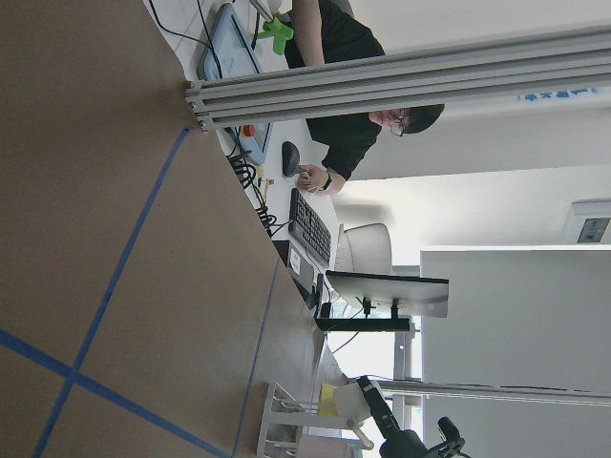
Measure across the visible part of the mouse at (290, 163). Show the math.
Real span: about 9.9 cm
Edge pixels: (290, 142), (290, 176)
Span in pixels = 176 - 142 = 34 px
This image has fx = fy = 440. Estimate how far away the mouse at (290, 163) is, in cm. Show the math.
Distance from the camera = focal length * real span / span in pixels = 440 * 9.9 / 34 = 128.1 cm
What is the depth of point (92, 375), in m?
0.43
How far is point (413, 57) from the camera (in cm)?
51.7
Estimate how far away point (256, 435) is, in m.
0.80
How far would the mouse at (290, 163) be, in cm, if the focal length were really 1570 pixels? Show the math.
Distance from the camera = focal length * real span / span in pixels = 1570 * 9.9 / 34 = 457.1 cm
